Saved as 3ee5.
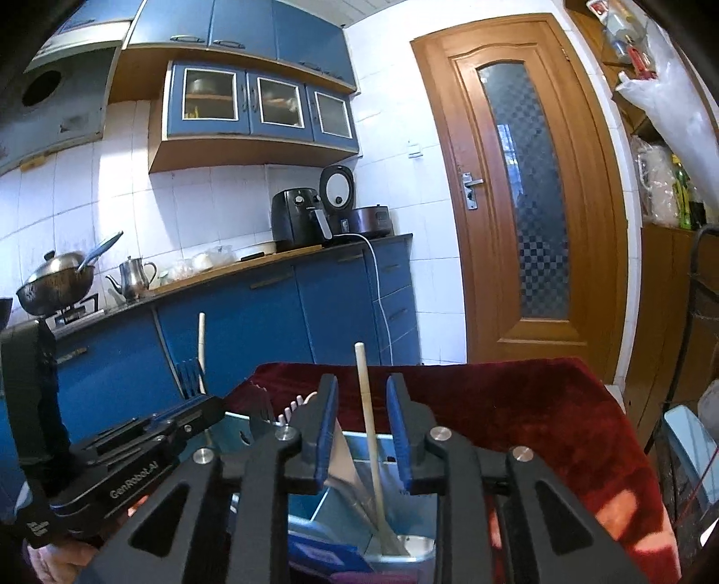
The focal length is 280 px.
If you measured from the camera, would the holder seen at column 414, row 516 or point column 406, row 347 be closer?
the holder seen at column 414, row 516
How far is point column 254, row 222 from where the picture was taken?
roughly 49.9 inches
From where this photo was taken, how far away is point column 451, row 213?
roughly 49.6 inches
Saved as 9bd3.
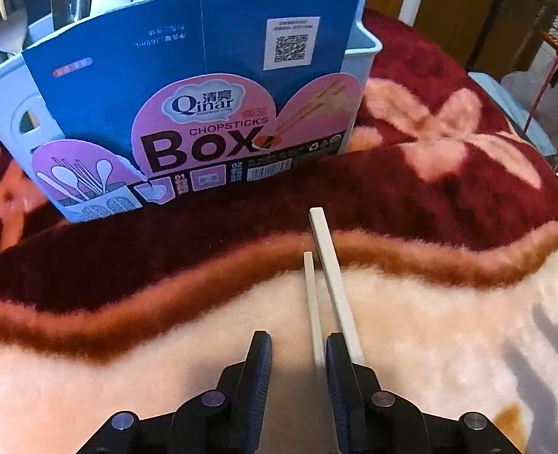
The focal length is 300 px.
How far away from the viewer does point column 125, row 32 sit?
roughly 2.9 inches
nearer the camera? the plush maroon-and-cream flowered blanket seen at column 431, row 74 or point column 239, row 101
point column 239, row 101
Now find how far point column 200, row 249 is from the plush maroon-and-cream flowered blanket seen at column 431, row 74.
roughly 10.9 inches
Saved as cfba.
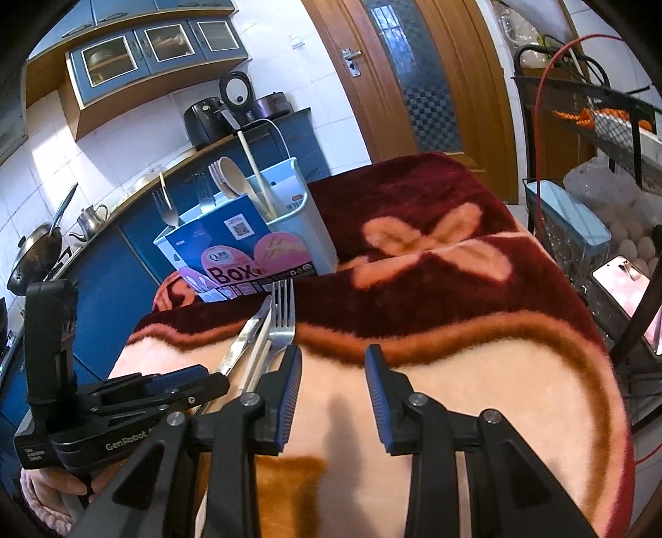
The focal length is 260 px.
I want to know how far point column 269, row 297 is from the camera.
roughly 9.6 inches
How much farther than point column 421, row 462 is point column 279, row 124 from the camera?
roughly 41.3 inches
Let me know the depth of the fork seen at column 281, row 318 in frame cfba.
roughly 8.5 inches
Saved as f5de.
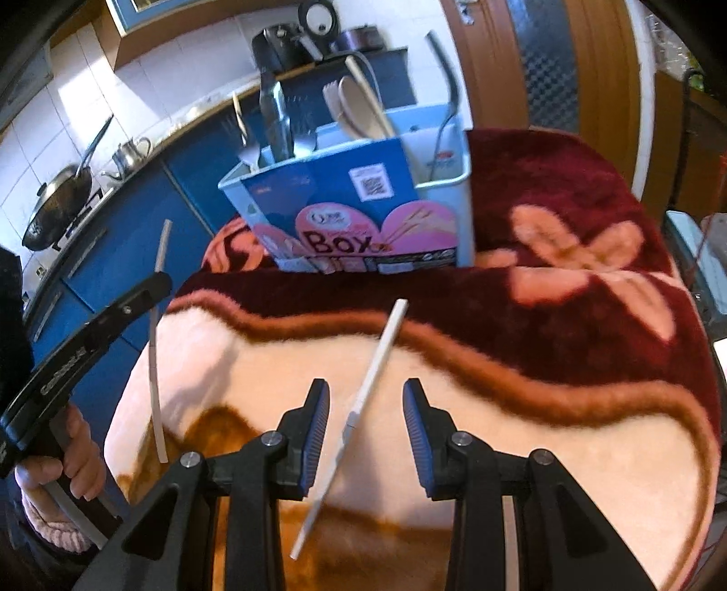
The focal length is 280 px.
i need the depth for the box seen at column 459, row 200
roughly 6.2 inches
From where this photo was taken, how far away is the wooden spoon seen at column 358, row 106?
roughly 6.0 inches
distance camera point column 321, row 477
roughly 5.4 inches
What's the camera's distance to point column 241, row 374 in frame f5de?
roughly 7.9 inches
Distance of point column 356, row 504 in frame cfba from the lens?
roughly 3.7 inches
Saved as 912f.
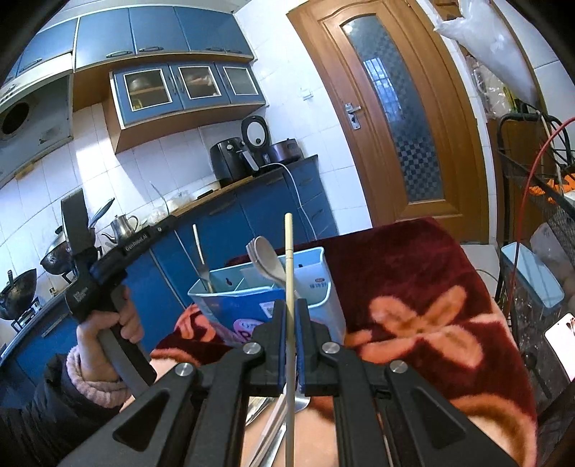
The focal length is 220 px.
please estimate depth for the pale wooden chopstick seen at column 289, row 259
roughly 5.5 inches
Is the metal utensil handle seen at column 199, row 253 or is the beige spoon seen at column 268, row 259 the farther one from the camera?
the metal utensil handle
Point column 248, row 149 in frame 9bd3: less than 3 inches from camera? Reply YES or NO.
NO
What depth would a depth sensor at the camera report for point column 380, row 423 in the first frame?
roughly 12.2 inches
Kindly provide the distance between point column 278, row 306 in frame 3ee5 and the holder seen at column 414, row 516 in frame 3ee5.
roughly 30.2 inches
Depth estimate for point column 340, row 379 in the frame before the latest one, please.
roughly 6.7 inches
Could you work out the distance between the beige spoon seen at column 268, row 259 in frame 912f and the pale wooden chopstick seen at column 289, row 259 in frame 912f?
roughly 5.0 inches
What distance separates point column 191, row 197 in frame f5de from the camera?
roughly 22.7 inches
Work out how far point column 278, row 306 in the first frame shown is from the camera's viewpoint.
roughly 33.1 inches
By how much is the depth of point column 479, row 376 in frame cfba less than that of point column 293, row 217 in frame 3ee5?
38.3 inches
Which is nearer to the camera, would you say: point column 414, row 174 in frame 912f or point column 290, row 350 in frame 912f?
point column 290, row 350 in frame 912f
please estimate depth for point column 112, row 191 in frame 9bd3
roughly 5.4 inches
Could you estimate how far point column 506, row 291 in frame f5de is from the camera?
roughly 6.7 inches
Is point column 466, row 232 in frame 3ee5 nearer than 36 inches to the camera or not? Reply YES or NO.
NO
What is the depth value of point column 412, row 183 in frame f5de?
roughly 5.7 inches
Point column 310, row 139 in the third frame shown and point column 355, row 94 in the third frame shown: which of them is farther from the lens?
point column 310, row 139 in the third frame shown
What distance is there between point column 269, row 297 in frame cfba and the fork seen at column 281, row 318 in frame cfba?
roughly 1.5 inches
